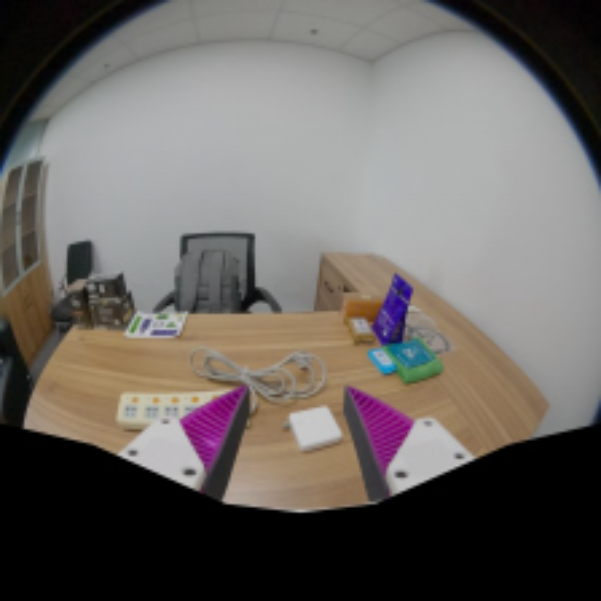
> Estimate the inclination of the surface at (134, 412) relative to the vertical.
89 degrees.
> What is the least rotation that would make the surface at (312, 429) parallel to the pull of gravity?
89 degrees.
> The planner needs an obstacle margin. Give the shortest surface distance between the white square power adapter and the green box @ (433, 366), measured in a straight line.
21.8 centimetres.
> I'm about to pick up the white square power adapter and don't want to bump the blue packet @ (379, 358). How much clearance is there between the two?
19.9 centimetres.
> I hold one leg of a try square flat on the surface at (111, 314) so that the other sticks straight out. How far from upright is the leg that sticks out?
87 degrees.
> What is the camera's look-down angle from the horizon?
27 degrees.
